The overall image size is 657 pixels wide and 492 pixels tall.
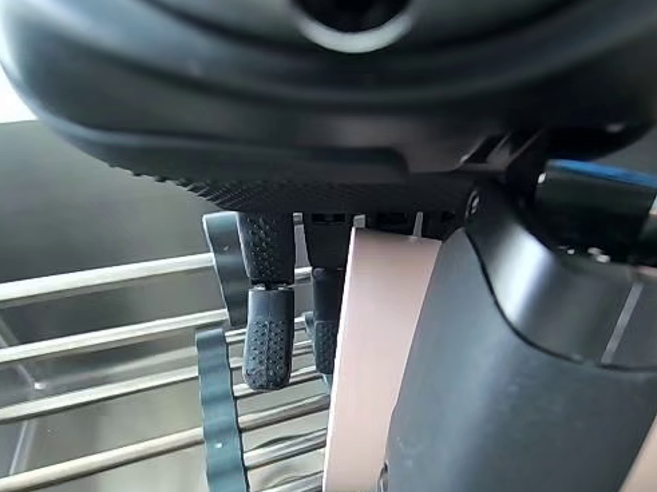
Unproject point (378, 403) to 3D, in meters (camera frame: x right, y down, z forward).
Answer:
(0.010, 0.034, 0.083)

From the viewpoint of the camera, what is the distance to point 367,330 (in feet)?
0.275

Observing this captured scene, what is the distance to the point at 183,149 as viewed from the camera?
0.188 feet

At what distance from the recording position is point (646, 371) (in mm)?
46

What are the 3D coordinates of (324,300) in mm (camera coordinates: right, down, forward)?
(-1, 19, 143)

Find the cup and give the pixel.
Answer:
(383, 346)

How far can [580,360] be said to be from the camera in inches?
1.81

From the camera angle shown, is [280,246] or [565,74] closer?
[565,74]

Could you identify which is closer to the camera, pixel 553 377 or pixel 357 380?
pixel 553 377

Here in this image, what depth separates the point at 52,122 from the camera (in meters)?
0.055

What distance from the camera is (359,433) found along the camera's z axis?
0.086 m

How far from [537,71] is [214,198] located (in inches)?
2.72

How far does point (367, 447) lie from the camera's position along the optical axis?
0.086m

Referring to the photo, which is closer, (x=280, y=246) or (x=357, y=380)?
(x=357, y=380)

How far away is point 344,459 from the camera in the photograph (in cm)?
8.8

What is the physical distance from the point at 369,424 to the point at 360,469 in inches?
0.50

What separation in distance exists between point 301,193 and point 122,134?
4.0 cm

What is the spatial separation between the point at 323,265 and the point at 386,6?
106 mm
